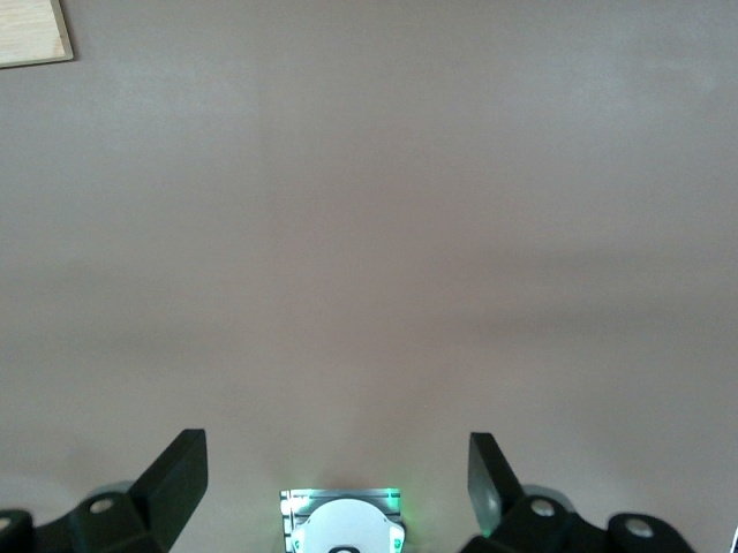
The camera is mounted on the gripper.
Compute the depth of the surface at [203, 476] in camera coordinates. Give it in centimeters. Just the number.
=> 14.8
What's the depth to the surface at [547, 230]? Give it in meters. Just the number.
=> 0.608
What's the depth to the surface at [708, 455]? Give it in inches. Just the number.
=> 28.0
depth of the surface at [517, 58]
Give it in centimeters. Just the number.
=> 54.7
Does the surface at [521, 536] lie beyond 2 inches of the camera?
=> yes
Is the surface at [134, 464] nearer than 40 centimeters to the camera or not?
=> no
